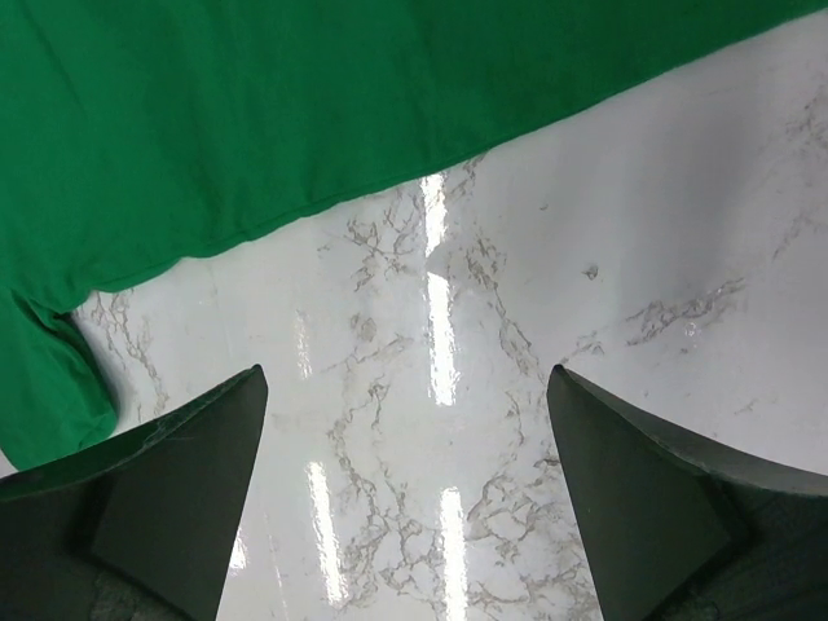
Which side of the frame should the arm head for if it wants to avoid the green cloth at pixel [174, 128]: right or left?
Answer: Right.
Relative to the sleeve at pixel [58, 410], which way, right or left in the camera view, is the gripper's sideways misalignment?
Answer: Right.
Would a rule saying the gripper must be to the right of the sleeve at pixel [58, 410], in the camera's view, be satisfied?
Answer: Yes.
